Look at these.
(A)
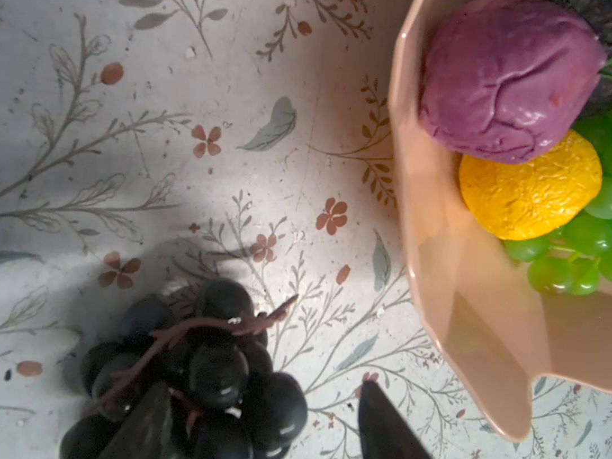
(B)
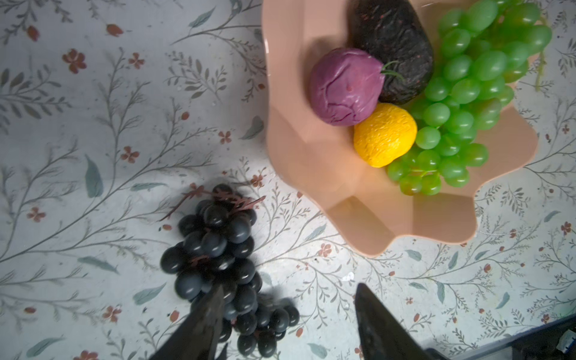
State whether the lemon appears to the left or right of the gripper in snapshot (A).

Right

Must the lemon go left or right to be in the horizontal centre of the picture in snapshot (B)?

Left

